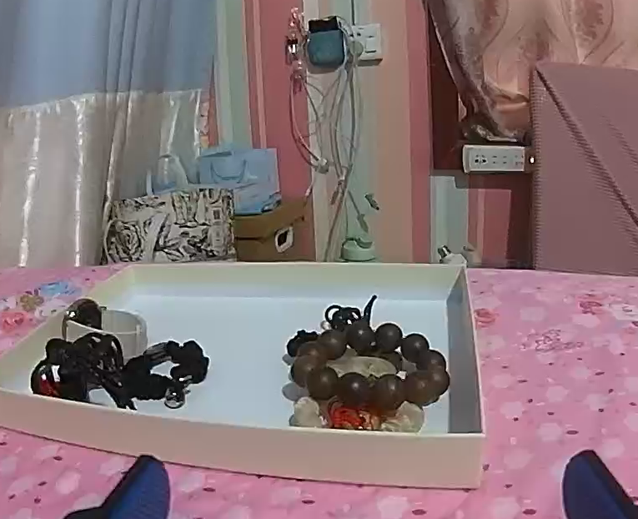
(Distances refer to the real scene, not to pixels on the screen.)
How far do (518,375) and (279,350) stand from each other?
0.170m

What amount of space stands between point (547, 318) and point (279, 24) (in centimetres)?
102.8

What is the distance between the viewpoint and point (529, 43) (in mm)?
1018

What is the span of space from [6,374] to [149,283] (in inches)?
7.54

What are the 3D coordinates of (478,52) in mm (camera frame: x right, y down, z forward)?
(338, -461, 1029)

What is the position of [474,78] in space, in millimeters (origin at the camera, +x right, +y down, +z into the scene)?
(332, -404, 1043)

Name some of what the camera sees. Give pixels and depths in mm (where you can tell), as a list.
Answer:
- pale strap watch (113, 327): 358 mm
- brown wooden-bead bracelet (371, 363)
- shallow white tray (229, 442): 237 mm

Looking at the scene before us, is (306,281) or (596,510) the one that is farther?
(306,281)

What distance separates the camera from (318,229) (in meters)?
1.266

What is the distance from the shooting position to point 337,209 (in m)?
1.237

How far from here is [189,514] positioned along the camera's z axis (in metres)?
0.216

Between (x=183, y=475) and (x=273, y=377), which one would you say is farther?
(x=273, y=377)

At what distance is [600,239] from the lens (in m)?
0.969

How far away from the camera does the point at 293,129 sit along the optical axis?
1217mm

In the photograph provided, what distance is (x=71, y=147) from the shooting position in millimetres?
725

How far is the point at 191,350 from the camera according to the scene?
34.9 cm

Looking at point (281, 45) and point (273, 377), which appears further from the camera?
point (281, 45)

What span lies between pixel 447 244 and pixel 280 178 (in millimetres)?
435
